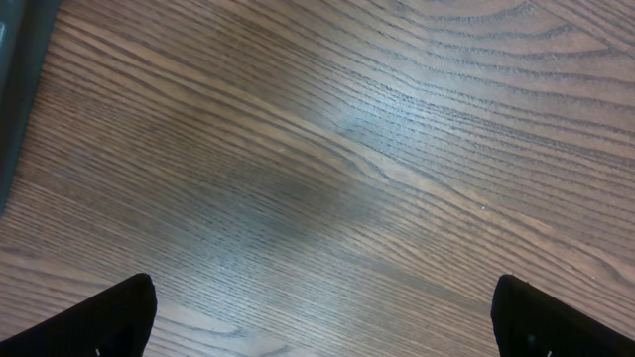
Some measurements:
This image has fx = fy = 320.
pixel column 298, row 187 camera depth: 22 cm
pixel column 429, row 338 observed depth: 25 cm
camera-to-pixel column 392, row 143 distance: 21 cm
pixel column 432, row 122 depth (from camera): 21 cm
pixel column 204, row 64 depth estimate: 20 cm
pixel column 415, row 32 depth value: 20 cm
